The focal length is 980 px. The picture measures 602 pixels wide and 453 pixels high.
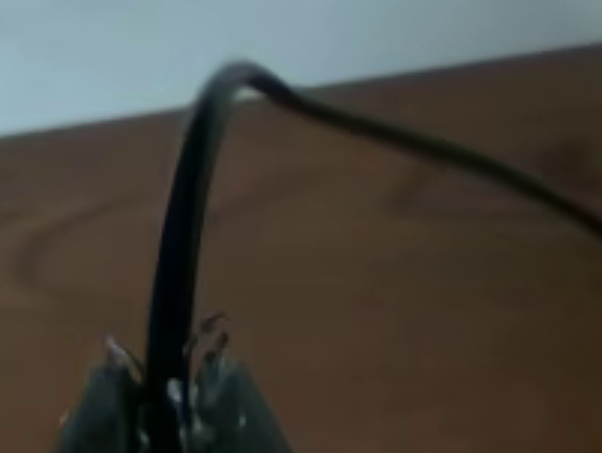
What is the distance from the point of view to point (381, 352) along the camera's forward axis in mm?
545

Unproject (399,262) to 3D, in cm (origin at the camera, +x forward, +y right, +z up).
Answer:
(56.9, 5.3, -1.9)

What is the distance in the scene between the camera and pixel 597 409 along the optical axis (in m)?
0.512

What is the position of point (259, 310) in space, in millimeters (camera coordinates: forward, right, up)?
(570, -26, -47)

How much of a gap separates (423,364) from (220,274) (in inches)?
5.06

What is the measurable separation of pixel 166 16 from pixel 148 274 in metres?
0.157

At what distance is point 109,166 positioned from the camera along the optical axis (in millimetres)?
642

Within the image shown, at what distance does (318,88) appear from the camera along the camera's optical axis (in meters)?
0.640

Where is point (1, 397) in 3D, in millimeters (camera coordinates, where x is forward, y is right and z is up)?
(572, -178, -101)

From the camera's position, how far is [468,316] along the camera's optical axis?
546 millimetres

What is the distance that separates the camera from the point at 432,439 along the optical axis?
1.702 feet

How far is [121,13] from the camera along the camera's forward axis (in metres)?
0.570

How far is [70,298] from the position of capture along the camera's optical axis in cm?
59.7

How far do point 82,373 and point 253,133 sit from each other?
186mm

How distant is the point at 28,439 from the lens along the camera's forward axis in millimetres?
557

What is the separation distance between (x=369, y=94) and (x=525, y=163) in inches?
4.19

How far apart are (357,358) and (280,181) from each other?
0.124 metres
